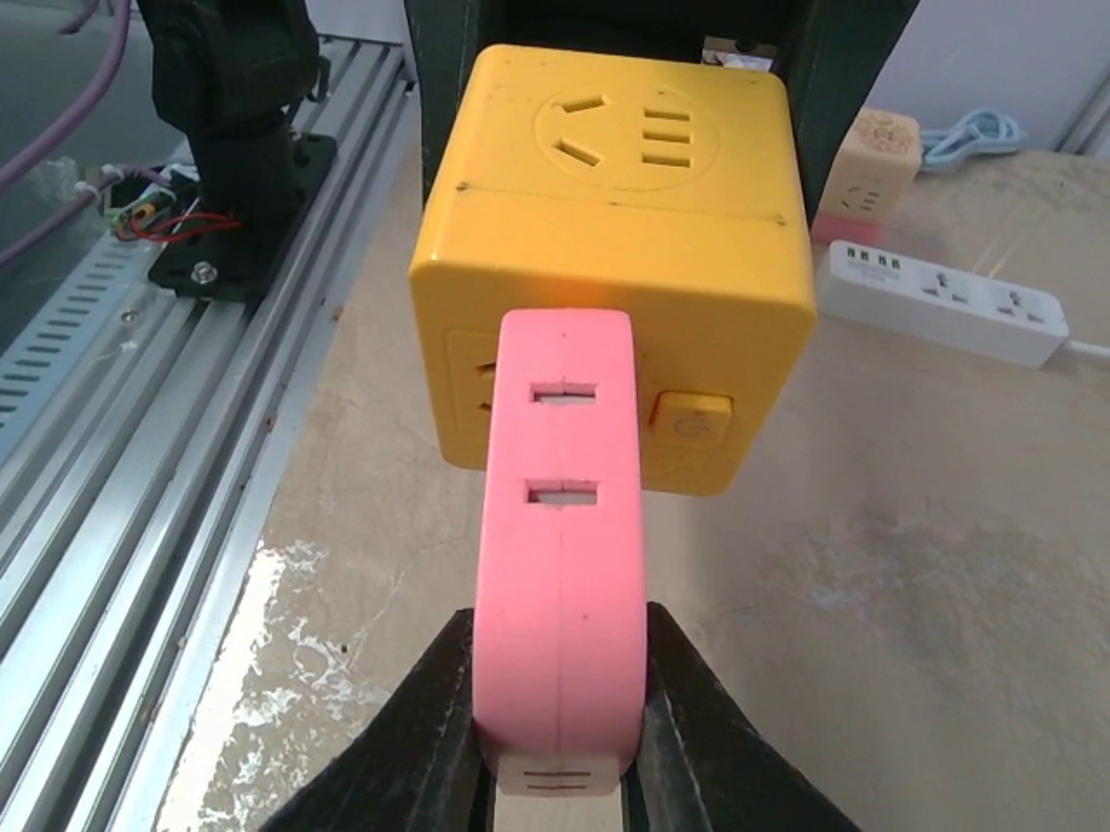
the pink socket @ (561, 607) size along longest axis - 6.0 cm
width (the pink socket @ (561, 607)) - 1.7 cm
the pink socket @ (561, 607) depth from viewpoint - 7.1 cm
